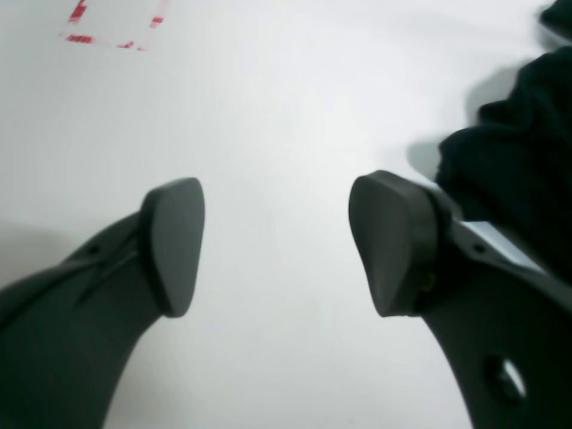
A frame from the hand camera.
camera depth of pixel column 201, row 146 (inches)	9
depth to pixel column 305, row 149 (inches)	9
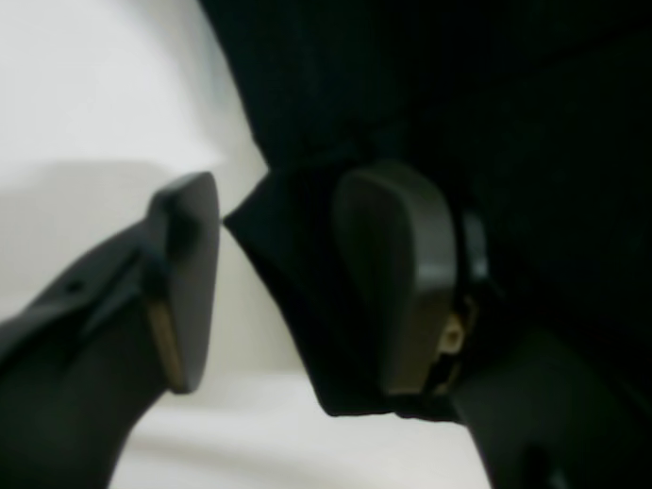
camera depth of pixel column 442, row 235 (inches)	3
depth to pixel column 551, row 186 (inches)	5
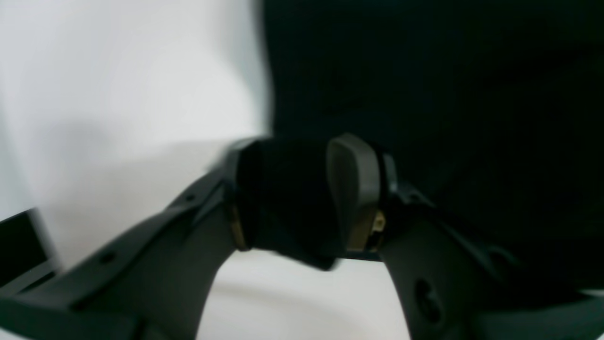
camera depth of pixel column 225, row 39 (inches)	6
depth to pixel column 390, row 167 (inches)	3
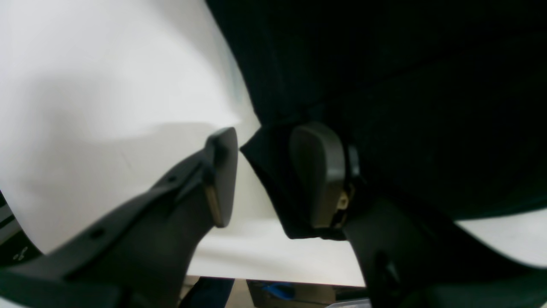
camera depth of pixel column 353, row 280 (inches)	6
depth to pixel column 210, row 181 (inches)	3
